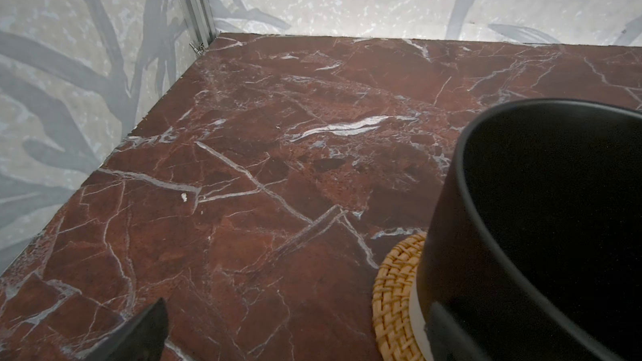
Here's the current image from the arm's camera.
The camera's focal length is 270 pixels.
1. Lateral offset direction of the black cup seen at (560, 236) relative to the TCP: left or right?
Looks like right.
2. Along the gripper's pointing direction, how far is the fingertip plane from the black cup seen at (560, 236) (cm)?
2.8 cm along the approach axis.
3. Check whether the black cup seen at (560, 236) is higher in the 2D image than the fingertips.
Yes.
